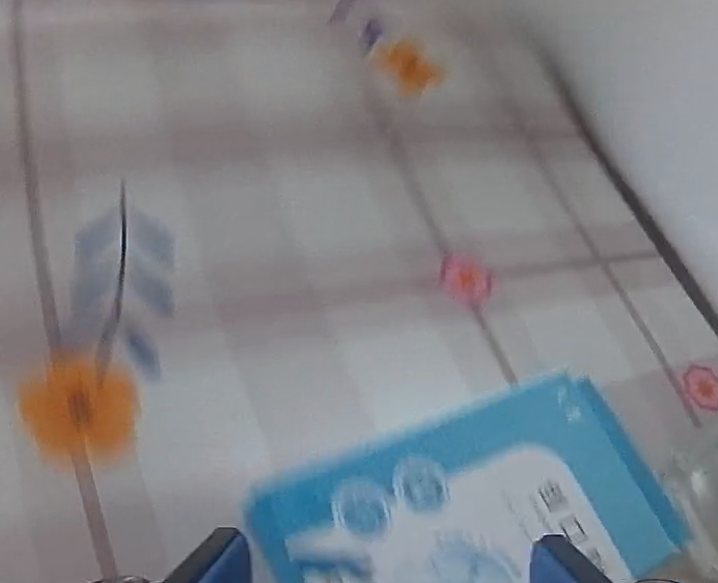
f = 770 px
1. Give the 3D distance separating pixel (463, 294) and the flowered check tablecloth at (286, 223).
~0.067 m
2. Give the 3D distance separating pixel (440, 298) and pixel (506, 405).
~0.059 m
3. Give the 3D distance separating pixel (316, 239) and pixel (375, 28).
~0.134 m
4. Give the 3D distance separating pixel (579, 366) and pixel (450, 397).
~0.056 m
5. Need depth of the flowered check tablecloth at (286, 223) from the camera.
~0.269 m
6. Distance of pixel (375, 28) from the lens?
~0.350 m
